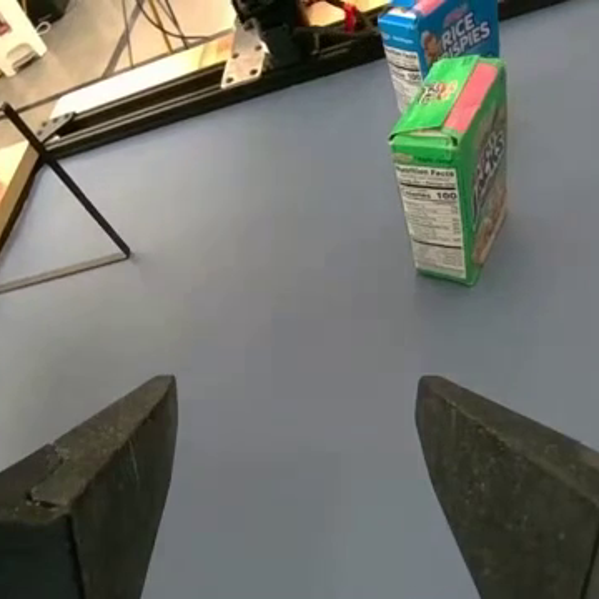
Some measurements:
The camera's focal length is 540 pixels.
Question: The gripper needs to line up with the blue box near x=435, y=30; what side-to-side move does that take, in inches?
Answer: right by 4.6 in

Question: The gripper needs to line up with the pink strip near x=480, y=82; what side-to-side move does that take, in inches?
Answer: right by 4.5 in

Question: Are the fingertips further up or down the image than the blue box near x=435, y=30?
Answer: down

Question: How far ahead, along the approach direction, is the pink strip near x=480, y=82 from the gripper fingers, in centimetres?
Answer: 21.8 cm

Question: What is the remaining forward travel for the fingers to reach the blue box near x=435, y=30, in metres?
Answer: 0.312 m

